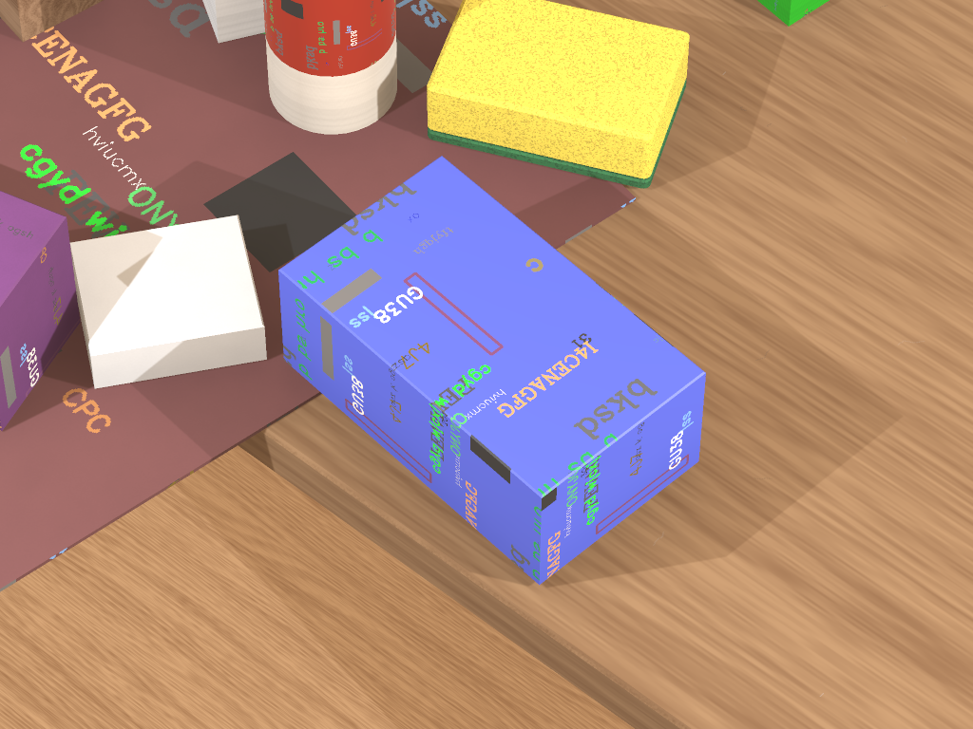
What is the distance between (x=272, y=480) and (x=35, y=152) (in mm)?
795

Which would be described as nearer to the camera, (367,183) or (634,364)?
(634,364)

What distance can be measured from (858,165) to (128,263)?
13.39 inches

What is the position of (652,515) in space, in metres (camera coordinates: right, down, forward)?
(0.071, 0.065, 1.633)

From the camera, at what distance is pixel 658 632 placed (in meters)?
1.60

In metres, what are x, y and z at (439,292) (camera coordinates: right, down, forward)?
(-0.020, -0.031, 1.622)

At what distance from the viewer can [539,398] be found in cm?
158.8

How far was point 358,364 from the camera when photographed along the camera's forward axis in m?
1.62

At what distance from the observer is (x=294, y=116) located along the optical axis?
1759 mm

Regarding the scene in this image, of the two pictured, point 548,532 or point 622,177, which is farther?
point 622,177

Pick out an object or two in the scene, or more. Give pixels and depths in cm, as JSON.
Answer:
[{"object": "box", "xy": [167, 301], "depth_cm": 166.9}]

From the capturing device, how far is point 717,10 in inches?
71.35

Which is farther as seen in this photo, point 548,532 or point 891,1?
point 891,1

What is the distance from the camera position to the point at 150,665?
2437mm

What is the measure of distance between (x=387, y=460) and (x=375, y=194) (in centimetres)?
14.9

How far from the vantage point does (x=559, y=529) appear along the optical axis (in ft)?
5.21

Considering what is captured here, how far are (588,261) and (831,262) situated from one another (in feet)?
0.36

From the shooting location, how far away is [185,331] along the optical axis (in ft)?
5.44
